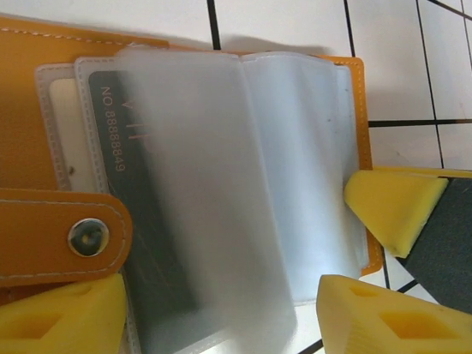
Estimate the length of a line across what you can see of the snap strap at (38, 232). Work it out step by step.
Physical span ≈ 2.1 cm
Edges: (38, 190), (38, 284)
Span in the image = 284 − 190 = 94 px
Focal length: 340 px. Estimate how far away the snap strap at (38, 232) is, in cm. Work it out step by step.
Distance from the camera = focal length × physical span / span in the image = 340 × 2.1 / 94 = 7.6 cm
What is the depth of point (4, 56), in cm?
8.8
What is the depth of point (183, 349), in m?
0.103
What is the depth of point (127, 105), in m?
0.100
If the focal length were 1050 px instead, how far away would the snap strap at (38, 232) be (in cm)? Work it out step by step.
Distance from the camera = focal length × physical span / span in the image = 1050 × 2.1 / 94 = 23.5 cm
